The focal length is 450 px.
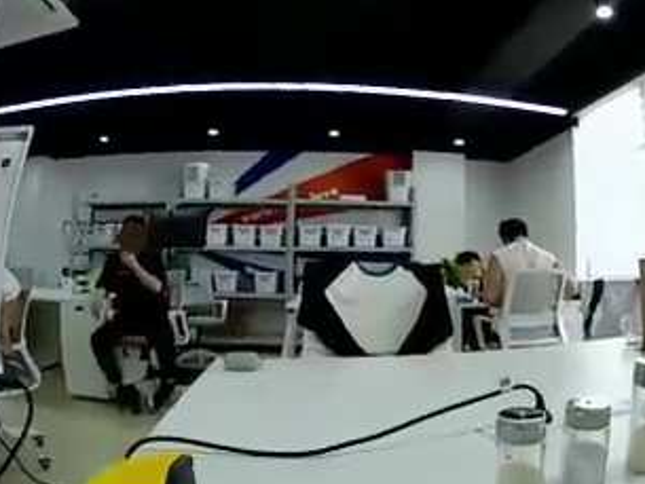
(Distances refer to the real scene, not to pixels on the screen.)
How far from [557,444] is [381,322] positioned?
88.5 centimetres

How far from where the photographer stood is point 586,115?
382.6cm

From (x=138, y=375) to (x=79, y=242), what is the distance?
3.088 m

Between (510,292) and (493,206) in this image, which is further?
(493,206)

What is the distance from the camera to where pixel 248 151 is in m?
5.767

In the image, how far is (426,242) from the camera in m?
5.249

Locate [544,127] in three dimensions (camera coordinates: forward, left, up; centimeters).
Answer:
(455.7, -250.3, 137.1)

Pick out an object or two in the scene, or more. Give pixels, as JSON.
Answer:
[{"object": "black cable", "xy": [322, 451]}]

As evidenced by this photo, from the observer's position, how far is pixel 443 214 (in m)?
5.334

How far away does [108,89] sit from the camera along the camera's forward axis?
4.174 m

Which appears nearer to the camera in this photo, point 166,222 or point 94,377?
point 94,377

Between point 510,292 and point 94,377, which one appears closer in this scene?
point 510,292

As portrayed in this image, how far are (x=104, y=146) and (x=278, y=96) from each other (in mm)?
2611

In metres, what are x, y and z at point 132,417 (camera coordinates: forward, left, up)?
(2.714, 1.387, -1.149)

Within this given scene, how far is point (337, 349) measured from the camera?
1267 millimetres

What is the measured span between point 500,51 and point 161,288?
10.723 ft

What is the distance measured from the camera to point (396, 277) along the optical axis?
1403 millimetres

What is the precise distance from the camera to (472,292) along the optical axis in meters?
3.249
